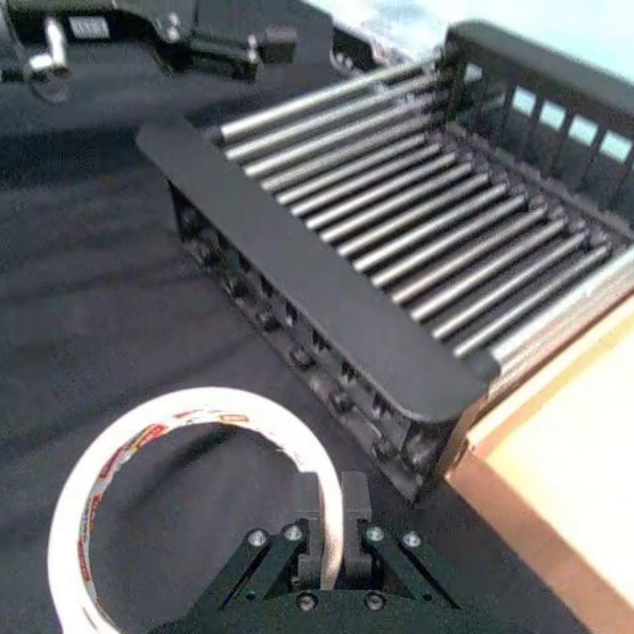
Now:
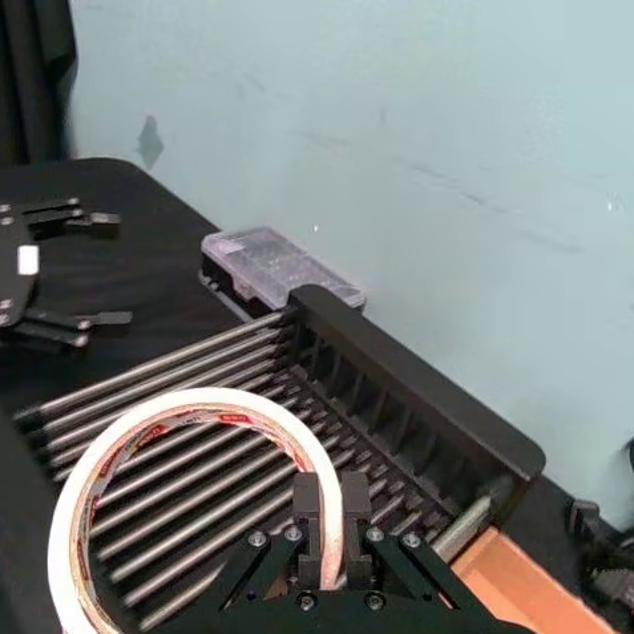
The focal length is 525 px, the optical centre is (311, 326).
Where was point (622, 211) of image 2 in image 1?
out of view
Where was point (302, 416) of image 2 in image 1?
[463, 171]
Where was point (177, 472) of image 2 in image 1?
[345, 218]
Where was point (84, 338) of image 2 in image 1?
[254, 56]
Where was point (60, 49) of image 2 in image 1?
out of view
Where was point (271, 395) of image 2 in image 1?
[426, 155]
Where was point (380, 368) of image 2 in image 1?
[566, 87]
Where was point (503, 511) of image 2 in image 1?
out of view
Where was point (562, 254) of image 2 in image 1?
out of view
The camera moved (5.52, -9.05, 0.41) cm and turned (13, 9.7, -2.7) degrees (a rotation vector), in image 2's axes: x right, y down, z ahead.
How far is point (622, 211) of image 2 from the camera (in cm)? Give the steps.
Match in image 1: out of view, so can't triangulate
Depth ~ 31.8 cm
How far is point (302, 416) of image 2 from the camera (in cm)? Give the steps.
Match in image 1: (463, 171)
Lens distortion: small
Without the rotation = (463, 171) rotated by (-13, -9.7, 2.7) degrees = (370, 302)
Disparity in y = 302 - 416 = -114 px
Pixels from centre = 302 - 326 = -24 px
Depth = (focal length * move down - pixels from centre * move ahead) / disparity = (525 * (-9.05) - (-24) * 0.41) / (-114) = (-4751.25 - (-9.84)) / (-114) = -4741.41 / (-114) = 41.6 cm
